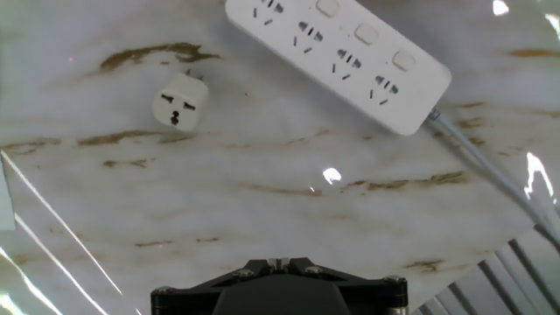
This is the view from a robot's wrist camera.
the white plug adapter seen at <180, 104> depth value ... 340 millimetres
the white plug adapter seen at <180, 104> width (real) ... 38 millimetres
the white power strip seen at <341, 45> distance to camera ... 350 millimetres
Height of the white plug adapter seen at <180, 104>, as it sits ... 43 millimetres
